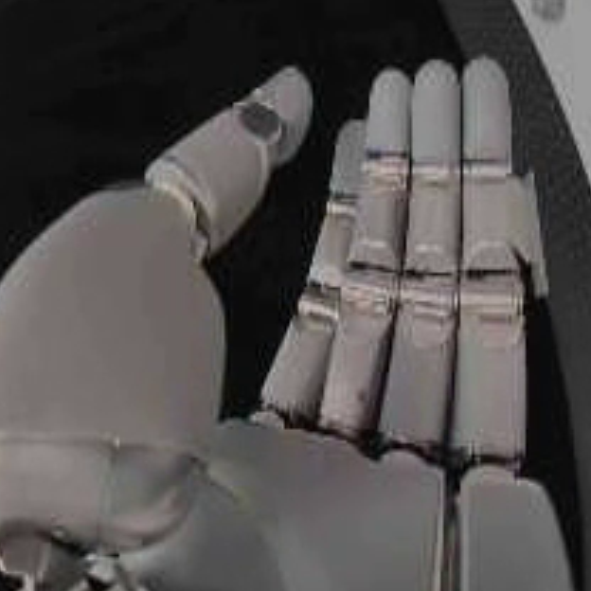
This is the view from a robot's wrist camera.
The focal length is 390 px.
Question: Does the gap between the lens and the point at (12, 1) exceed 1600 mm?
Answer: No

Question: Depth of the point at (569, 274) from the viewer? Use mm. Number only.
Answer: 263

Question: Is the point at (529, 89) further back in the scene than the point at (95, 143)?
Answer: No

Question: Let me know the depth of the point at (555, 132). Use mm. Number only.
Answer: 249

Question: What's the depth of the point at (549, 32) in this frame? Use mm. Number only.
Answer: 226

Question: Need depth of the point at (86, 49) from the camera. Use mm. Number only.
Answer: 847

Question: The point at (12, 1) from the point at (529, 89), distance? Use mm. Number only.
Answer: 1522

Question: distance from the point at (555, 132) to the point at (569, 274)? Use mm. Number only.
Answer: 86

